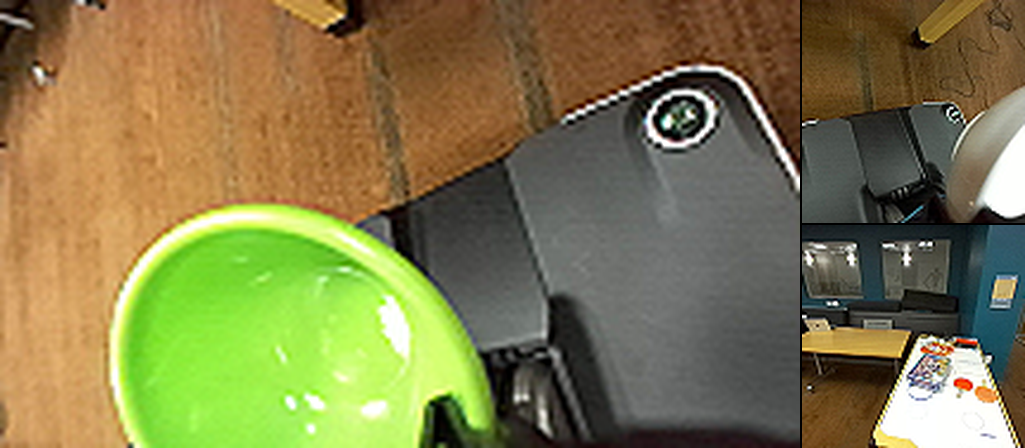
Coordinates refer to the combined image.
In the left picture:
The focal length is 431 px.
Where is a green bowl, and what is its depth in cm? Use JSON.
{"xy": [287, 345], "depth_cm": 16.7}
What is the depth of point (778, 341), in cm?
37.1
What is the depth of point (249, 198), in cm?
126.0
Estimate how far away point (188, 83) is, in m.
1.384
